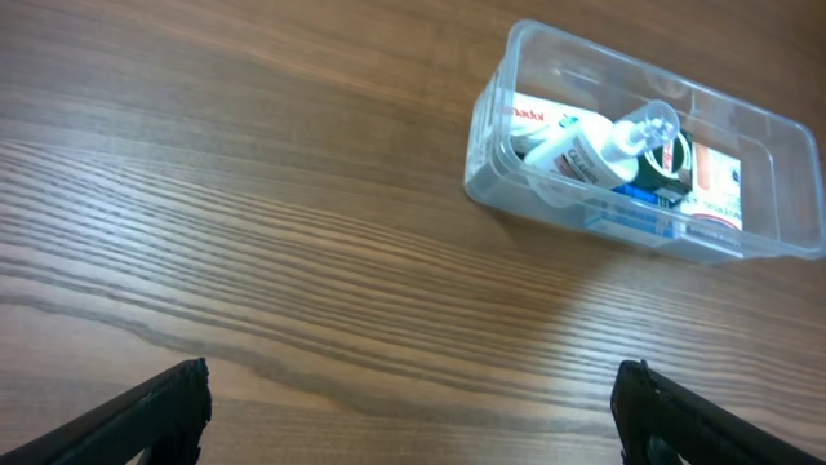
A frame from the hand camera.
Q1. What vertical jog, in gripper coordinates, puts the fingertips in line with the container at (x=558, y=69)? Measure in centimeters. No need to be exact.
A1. Go 4 cm up.

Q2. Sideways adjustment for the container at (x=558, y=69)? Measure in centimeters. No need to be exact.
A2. Estimate: 12 cm right.

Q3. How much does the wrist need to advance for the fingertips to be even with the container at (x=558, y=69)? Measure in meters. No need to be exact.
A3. 0.32 m from the fingertips.

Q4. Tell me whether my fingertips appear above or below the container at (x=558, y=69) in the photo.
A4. In the photo, the fingertips are below the container at (x=558, y=69).

